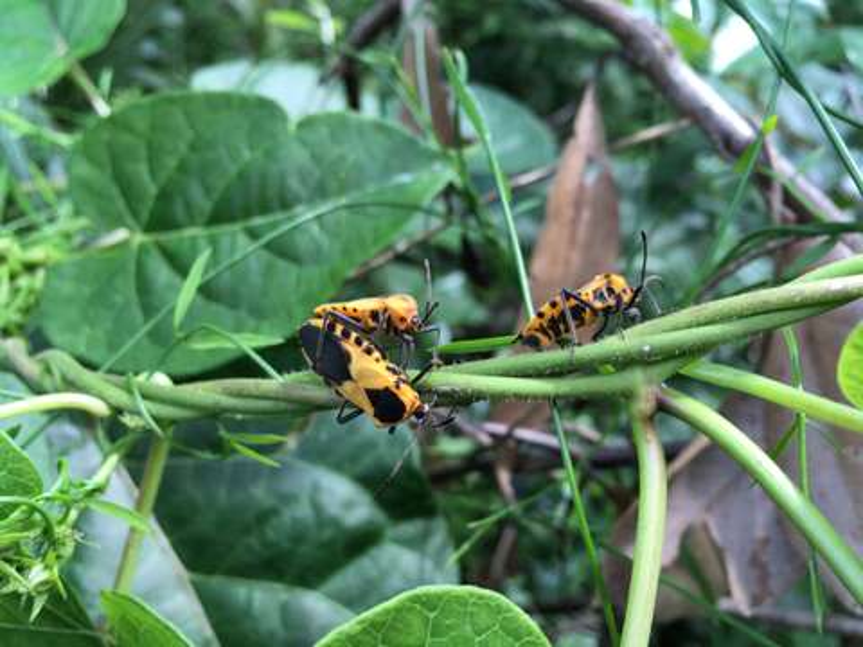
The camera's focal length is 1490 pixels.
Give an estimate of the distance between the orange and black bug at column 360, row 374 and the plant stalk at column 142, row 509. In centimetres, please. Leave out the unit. 3.7
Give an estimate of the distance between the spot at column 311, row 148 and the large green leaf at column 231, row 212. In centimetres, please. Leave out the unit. 1.4
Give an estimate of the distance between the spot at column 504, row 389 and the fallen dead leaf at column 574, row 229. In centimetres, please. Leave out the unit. 9.0
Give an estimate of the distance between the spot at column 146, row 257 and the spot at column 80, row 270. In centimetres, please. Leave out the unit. 0.9
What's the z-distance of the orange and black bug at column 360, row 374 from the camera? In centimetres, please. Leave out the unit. 14.3
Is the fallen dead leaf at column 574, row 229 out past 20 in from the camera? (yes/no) no
